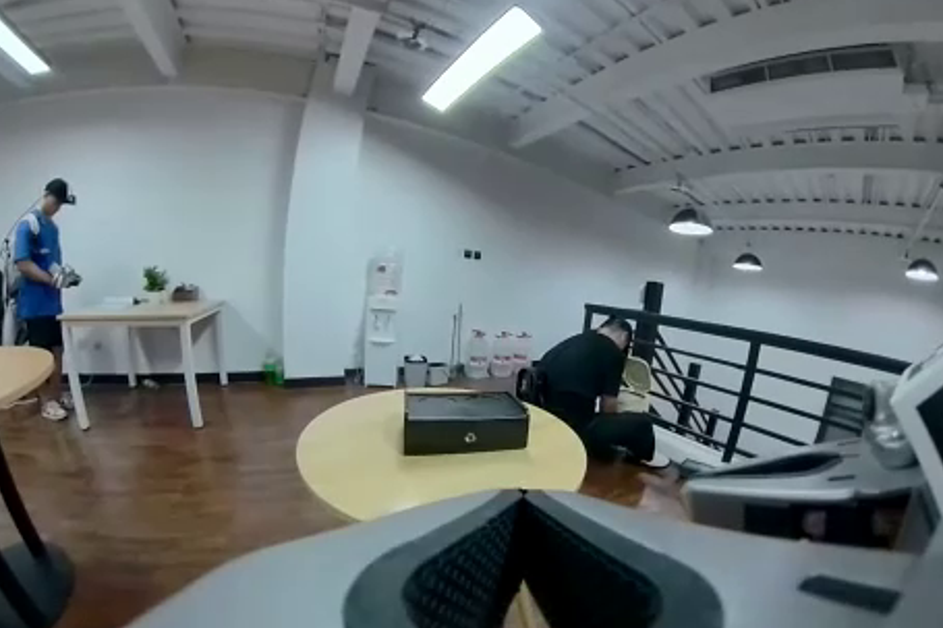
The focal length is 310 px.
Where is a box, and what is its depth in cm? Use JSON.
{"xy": [463, 421], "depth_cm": 55.7}
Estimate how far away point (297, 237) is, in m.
2.228
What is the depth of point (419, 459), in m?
0.538
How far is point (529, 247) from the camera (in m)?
3.731
